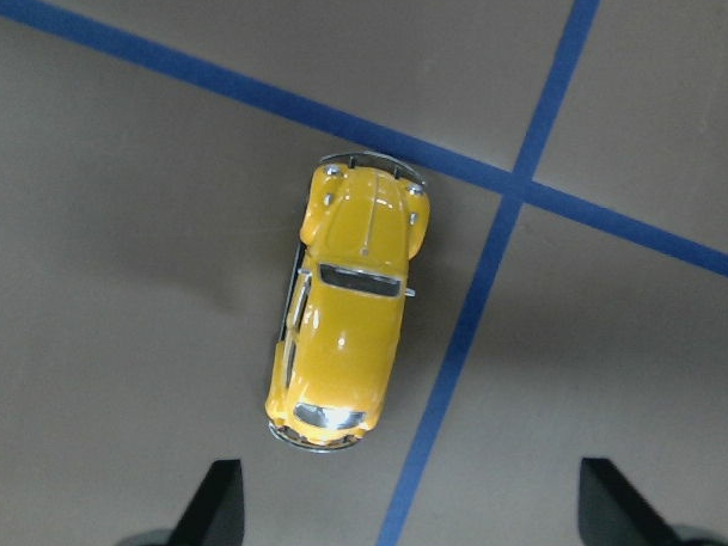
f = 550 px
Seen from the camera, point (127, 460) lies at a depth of 24.2 centimeters.
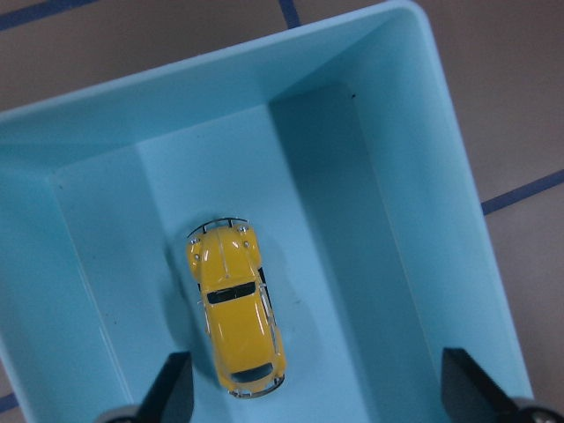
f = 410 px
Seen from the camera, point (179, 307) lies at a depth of 28.3 centimeters.
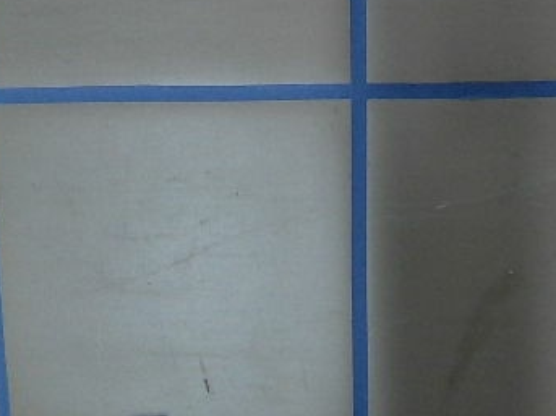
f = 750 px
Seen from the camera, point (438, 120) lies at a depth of 45.9 centimeters.
